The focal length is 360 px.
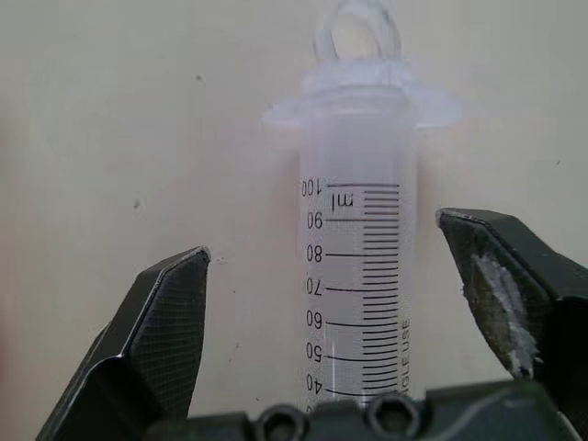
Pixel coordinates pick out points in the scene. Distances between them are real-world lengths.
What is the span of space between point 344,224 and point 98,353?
65 mm

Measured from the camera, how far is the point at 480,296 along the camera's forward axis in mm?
80

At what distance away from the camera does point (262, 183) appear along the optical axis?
13.7 cm

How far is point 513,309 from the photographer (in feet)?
0.226

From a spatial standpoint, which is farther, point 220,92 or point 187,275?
point 220,92

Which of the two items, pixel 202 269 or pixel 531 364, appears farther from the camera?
pixel 202 269

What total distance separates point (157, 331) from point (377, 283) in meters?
0.058

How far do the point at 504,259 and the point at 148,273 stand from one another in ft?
0.237

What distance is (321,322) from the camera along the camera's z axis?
0.354 feet

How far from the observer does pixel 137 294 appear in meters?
0.073

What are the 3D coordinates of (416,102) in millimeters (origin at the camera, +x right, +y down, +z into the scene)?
(42, -39, 121)

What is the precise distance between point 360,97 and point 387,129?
0.012 meters

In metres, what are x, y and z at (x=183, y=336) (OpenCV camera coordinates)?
(-0.023, 0.026, 0.080)

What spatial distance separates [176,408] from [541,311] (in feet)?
0.230

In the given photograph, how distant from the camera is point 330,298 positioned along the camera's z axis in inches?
4.15

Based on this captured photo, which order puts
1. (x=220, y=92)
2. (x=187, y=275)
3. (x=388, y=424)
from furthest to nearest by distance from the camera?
(x=220, y=92) → (x=187, y=275) → (x=388, y=424)

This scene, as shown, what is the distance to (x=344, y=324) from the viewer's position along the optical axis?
104mm

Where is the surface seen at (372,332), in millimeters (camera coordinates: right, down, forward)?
(23, 31, 102)

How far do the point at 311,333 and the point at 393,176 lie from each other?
5.2 centimetres

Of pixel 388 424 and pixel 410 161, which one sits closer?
pixel 388 424

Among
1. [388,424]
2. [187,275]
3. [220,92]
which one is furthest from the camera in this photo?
[220,92]

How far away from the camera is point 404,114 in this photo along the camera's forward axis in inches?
4.34

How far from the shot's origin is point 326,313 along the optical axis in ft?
0.350
